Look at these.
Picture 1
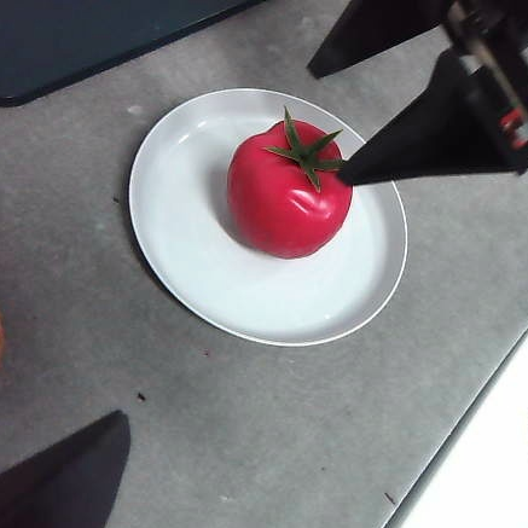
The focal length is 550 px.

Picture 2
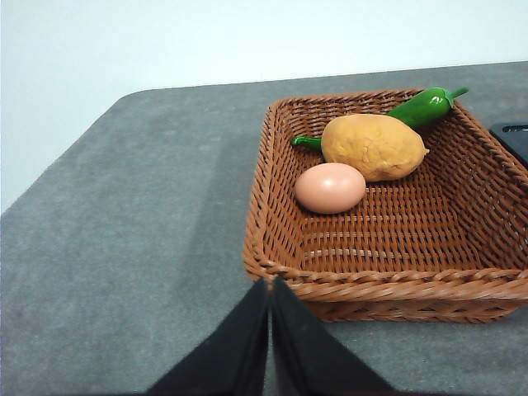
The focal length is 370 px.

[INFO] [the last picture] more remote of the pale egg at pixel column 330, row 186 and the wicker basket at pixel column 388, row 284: the pale egg
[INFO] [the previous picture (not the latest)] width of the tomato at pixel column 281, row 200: 7.5 cm
